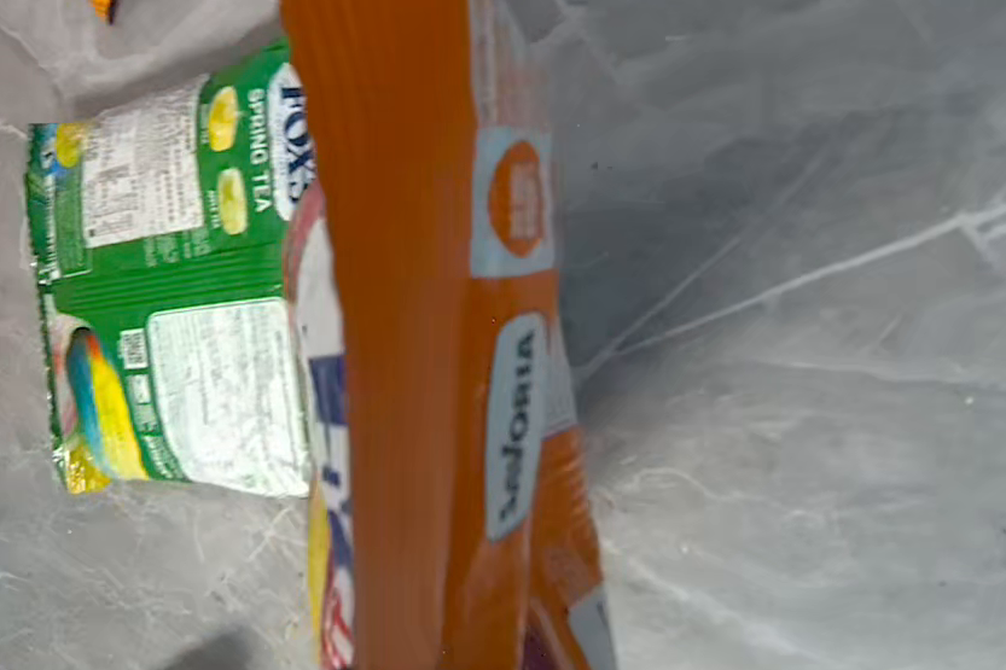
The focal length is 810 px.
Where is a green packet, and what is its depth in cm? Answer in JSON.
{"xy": [163, 190], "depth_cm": 25.9}
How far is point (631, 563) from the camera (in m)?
0.203
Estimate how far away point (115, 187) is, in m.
0.273
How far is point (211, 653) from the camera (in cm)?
30.6
